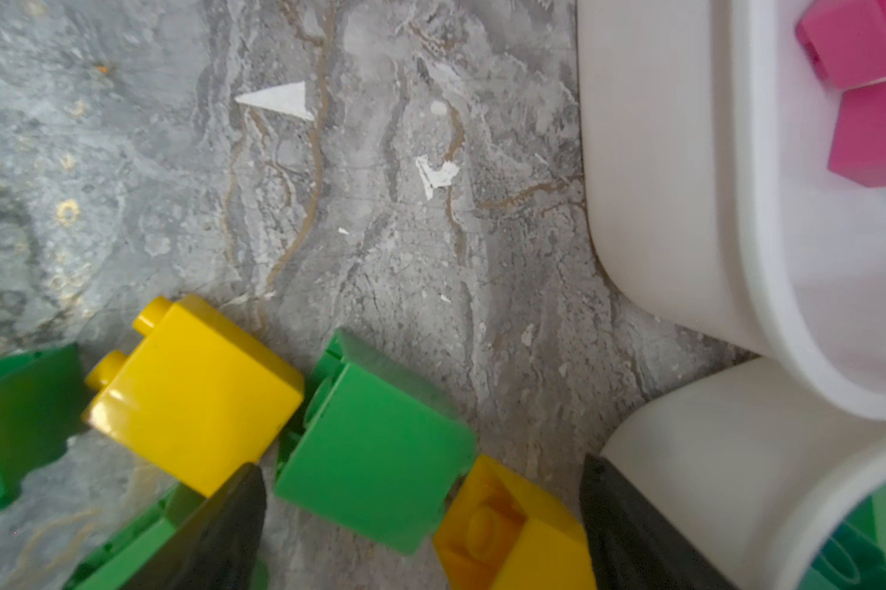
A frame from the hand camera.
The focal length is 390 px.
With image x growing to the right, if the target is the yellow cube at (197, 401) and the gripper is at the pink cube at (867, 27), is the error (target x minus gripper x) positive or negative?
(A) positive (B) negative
B
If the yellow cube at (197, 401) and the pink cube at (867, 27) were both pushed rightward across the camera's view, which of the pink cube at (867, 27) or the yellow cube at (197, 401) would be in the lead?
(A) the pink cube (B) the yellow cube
A
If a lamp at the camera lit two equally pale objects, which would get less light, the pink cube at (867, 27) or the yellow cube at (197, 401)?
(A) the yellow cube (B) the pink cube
B
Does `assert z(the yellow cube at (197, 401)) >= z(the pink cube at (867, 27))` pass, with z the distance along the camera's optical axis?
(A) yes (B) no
B
